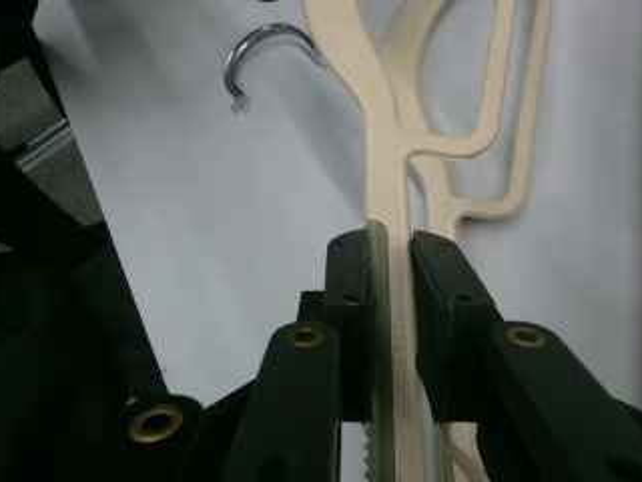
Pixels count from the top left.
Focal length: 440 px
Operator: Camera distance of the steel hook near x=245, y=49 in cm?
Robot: 23.5 cm
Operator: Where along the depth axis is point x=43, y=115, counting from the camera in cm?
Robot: 130.8 cm
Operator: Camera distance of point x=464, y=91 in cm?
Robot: 18.6 cm
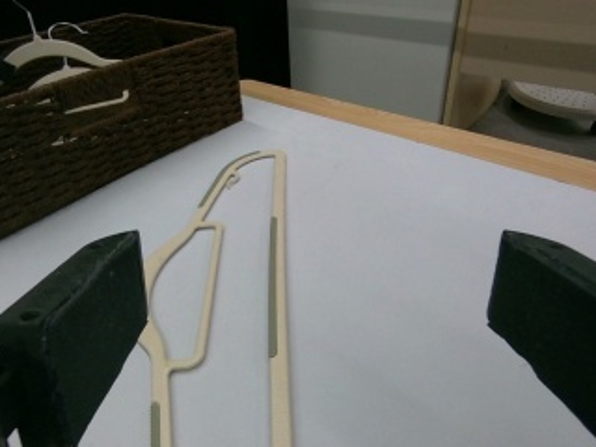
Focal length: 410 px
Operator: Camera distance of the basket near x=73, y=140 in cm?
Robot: 39.8 cm
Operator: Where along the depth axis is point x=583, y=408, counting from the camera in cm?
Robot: 7.6 cm
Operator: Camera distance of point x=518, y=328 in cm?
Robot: 9.2 cm
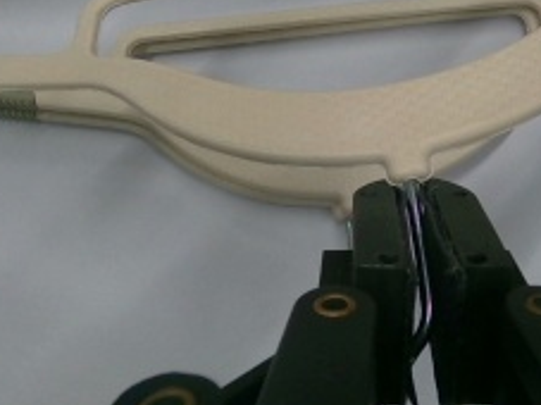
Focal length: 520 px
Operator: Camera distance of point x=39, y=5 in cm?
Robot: 20.6 cm
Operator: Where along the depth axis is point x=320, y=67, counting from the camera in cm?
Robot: 17.9 cm
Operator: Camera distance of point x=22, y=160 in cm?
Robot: 18.4 cm
